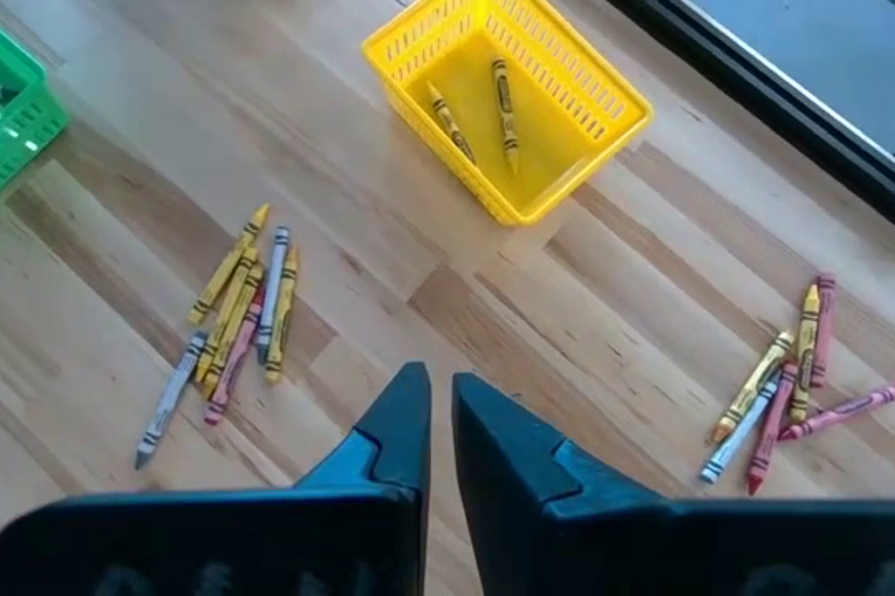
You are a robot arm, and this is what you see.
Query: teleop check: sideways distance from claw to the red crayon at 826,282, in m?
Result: Centering the tool tip on the red crayon at 826,282 calls for a sideways translation of 0.282 meters right.
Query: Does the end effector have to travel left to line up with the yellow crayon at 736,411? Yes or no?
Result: No.
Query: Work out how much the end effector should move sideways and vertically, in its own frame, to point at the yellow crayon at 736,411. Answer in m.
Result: To center the yellow crayon at 736,411 on the tool axis, the gripper moves 0.209 meters right and 0.137 meters down.
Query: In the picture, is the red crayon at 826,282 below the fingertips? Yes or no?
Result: No.
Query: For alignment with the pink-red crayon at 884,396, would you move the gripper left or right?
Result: For alignment with the pink-red crayon at 884,396, the direction of travel is right.
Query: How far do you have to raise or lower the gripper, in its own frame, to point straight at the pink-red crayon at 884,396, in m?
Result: For the arm to point straight at the pink-red crayon at 884,396, its up/down shift in the gripper's own frame is 0.130 meters down.
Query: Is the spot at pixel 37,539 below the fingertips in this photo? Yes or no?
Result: Yes.
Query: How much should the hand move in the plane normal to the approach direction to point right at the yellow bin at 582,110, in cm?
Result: The alignment correction needed for the yellow bin at 582,110 in the gripper's frame is 11.2 centimeters right and 4.8 centimeters up.
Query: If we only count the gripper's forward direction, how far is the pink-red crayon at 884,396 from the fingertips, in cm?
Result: Measured along the approach axis, the fingertips are short of the pink-red crayon at 884,396 by 21.4 centimeters.
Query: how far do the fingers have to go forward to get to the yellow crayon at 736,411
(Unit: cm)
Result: Moving straight along its axis, the tool tip reaches the level of the yellow crayon at 736,411 after 20.6 centimeters.
